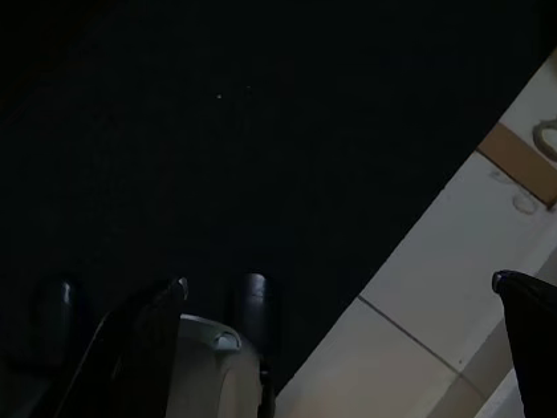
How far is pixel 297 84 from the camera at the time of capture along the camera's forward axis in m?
0.690

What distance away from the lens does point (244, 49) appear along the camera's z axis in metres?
0.693

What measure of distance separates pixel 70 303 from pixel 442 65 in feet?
1.836

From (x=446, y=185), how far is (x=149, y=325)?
638mm

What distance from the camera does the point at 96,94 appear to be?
697mm

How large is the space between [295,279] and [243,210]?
4.30 inches

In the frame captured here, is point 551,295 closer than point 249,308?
Yes

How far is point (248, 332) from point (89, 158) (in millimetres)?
300

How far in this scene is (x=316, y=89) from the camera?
0.689 meters

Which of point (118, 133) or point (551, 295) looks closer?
point (551, 295)

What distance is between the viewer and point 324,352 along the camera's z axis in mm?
680

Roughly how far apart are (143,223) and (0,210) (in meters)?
0.186

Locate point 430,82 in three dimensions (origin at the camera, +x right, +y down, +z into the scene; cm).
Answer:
(19.6, -16.3, 68.6)

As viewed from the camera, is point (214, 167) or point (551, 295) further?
point (214, 167)

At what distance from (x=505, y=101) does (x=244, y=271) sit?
0.401 meters

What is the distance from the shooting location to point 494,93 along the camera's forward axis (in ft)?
2.241

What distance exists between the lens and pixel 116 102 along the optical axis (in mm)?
696

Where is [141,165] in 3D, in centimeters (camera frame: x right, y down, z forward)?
(-17.5, -5.7, 69.2)

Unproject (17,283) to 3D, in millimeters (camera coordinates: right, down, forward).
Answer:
(-331, 94, 694)

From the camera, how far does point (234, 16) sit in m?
0.696

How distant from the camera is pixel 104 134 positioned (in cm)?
69.5
